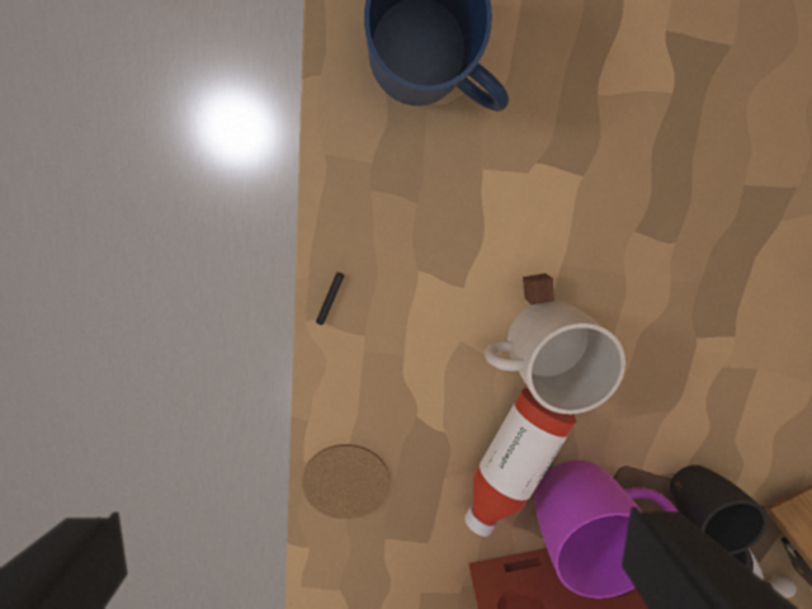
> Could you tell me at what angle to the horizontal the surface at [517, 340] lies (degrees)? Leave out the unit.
88
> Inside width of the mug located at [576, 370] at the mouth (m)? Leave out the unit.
0.075
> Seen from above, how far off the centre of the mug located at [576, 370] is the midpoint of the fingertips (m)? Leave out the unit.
0.187
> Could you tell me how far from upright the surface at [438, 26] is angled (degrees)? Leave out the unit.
90
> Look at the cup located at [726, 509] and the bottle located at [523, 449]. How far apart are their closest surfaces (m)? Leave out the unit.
0.150
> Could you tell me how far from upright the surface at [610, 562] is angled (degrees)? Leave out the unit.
2
